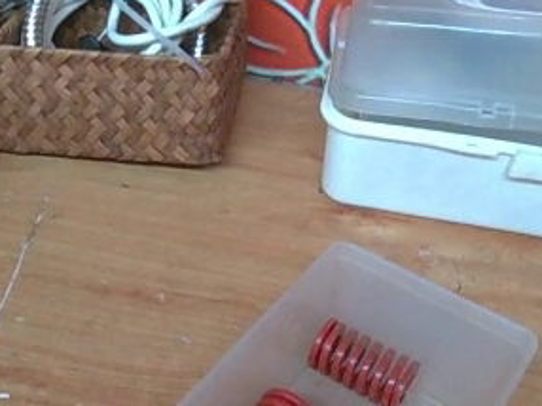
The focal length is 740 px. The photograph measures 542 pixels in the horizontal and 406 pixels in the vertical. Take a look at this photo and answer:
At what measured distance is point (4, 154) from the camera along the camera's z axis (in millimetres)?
529

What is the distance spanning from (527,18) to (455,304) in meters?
0.184

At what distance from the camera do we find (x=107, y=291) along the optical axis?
0.435m

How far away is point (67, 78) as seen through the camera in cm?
48.0

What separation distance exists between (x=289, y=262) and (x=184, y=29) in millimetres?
170

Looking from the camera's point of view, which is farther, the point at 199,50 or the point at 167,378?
the point at 199,50

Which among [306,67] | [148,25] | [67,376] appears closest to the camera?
[67,376]

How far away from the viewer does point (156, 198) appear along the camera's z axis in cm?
50.6

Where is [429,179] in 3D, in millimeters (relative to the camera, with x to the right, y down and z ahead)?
(101, -14, 486)

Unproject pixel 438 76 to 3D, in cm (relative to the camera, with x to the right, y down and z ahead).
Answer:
(9.7, -7.3, 44.7)

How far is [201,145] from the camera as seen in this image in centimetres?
50.3

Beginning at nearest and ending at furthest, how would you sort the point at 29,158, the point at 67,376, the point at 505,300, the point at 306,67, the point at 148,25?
the point at 67,376 → the point at 505,300 → the point at 148,25 → the point at 29,158 → the point at 306,67

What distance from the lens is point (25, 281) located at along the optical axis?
434 millimetres

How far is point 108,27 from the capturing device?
1.694 feet

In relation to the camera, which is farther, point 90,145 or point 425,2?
point 90,145

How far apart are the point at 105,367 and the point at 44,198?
15.3cm

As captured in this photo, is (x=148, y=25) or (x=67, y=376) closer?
(x=67, y=376)

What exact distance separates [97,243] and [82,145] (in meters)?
0.082

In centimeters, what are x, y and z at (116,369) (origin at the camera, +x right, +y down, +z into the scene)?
(-8.4, 9.0, 39.1)

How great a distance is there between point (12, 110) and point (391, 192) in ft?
0.859

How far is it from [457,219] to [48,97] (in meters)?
0.286

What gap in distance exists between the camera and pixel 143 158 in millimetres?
512

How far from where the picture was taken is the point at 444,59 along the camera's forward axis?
442mm
